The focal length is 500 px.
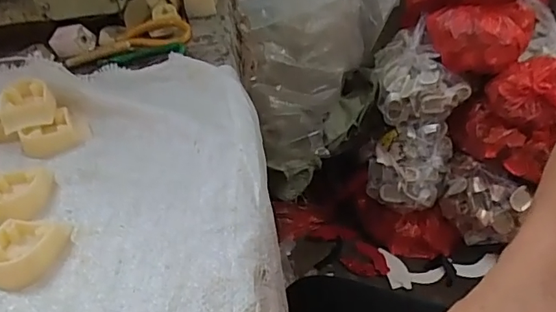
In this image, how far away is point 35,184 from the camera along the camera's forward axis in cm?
41.8

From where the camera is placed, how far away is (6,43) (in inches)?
26.65

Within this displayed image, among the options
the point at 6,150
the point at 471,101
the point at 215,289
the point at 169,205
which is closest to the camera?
the point at 215,289

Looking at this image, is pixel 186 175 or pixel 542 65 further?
pixel 542 65

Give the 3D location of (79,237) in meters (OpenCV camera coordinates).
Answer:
(-0.155, 0.063, 0.382)

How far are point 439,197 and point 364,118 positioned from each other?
257 mm

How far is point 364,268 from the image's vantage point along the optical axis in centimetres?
118.5

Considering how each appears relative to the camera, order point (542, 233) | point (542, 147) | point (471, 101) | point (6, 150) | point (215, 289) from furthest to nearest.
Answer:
point (471, 101) → point (542, 147) → point (6, 150) → point (215, 289) → point (542, 233)

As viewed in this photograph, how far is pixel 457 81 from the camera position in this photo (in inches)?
45.01

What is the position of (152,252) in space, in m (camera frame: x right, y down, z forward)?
(-0.093, 0.071, 0.360)

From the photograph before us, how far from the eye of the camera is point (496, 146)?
41.86 inches

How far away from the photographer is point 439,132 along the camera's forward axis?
1175 millimetres

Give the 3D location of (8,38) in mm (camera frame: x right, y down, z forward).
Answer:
(-363, -158, 669)

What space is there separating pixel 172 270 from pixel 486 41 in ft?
3.152

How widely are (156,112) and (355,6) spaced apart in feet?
2.462

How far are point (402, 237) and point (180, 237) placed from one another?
0.924 metres

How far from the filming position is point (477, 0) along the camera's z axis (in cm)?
112.4

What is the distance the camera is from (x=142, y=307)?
32.5 cm

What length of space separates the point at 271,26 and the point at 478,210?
1.973 ft

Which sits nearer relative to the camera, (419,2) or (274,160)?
(274,160)

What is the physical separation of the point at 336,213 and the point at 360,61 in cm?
38.8

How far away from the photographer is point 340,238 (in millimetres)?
1257

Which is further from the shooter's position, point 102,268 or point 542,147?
point 542,147
